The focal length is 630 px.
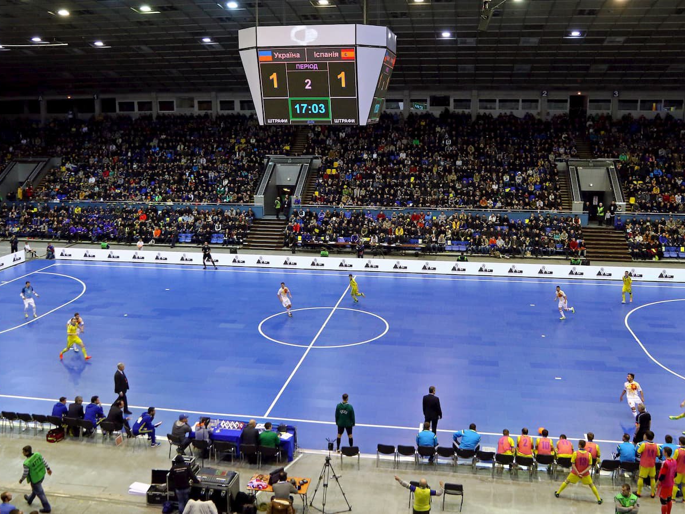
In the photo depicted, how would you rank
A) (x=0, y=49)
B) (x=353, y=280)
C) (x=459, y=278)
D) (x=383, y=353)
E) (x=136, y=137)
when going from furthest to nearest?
(x=136, y=137) → (x=0, y=49) → (x=459, y=278) → (x=353, y=280) → (x=383, y=353)

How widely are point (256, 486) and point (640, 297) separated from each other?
24136 mm

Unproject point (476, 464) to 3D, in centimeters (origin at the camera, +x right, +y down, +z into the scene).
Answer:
(321, 495, 1511)

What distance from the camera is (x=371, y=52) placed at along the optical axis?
18876 millimetres

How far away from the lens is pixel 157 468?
15.1 metres

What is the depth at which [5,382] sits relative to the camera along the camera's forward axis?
68.0 ft

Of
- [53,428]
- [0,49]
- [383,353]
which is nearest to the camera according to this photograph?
[53,428]

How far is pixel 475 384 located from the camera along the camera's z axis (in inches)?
799

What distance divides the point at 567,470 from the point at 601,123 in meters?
39.8

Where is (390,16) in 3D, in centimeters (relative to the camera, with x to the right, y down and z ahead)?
(266, -1338, 3529)

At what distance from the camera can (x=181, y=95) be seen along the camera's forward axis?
5629 centimetres

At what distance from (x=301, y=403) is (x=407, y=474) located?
209 inches

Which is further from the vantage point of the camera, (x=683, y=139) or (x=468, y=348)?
(x=683, y=139)

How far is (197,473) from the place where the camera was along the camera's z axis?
13.2 m

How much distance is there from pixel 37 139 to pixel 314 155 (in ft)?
83.1

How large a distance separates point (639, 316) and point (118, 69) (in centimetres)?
4085

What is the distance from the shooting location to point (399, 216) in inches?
1670

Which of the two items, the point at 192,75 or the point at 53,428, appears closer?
the point at 53,428

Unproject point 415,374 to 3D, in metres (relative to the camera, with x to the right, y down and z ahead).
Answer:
(2.46, 3.93, 21.18)

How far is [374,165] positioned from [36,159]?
95.5ft

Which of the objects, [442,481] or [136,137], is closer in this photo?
[442,481]

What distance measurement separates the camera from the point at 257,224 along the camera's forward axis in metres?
44.6

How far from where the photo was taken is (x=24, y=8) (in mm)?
36184
